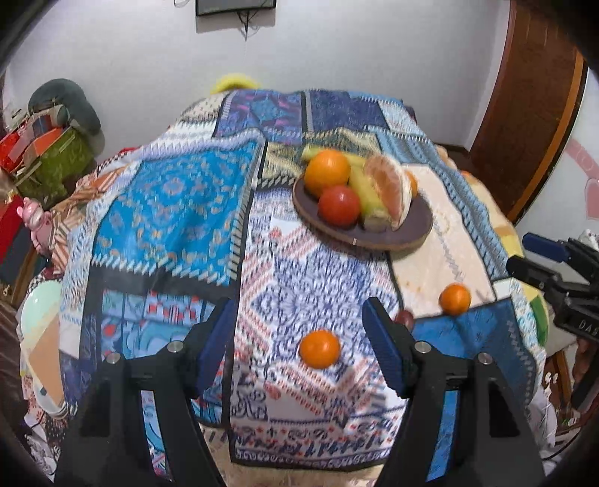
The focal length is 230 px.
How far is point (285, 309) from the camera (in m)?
0.21
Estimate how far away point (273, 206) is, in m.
0.28
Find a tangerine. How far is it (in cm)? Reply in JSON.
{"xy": [329, 168], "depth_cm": 26.8}
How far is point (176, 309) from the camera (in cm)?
18.8
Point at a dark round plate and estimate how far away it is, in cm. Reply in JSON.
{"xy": [410, 235], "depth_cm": 25.7}
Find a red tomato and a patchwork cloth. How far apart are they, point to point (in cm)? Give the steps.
Red tomato: at (340, 202), depth ≈ 24.4 cm
Patchwork cloth: at (196, 220), depth ≈ 26.0 cm
Difference in the image plane ≈ 17.0 cm
Depth difference = 26.0 - 24.4 = 1.6 cm
Distance = √(difference in the image plane² + depth difference²) = √(17.0² + 1.6²) = 17.1 cm
